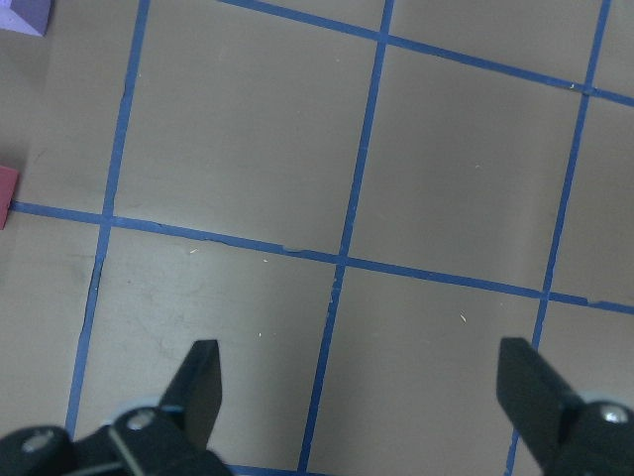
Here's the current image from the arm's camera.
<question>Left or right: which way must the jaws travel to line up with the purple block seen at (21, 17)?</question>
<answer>left</answer>
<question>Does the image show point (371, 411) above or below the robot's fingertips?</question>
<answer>below</answer>
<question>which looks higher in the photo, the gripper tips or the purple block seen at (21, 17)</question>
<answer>the purple block seen at (21, 17)</answer>
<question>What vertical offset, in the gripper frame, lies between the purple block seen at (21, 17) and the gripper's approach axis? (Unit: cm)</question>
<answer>up by 17.6 centimeters</answer>
